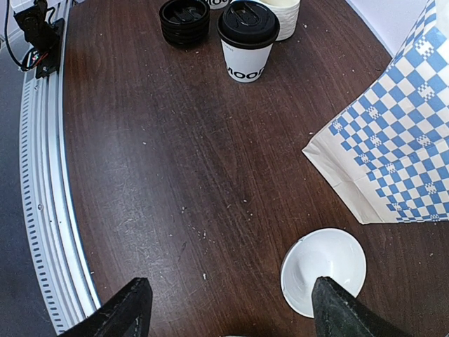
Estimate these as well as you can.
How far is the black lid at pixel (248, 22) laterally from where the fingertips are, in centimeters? right by 2.5 cm
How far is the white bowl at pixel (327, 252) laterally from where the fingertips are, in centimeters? right by 13.8 cm
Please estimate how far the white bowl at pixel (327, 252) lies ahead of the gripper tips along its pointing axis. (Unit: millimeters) around 166 mm
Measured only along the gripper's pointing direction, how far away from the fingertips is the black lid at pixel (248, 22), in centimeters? around 26.7 cm
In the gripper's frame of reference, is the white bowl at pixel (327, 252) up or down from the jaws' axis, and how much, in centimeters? down by 14.5 cm
